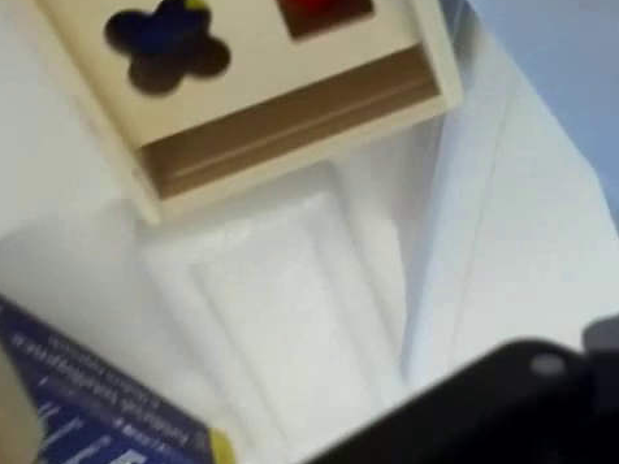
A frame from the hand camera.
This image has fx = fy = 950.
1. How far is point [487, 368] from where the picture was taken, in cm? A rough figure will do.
Point [487, 368] sits about 12 centimeters away.
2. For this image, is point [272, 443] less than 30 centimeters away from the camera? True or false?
False.
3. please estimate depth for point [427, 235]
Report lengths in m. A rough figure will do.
Around 0.48 meters.
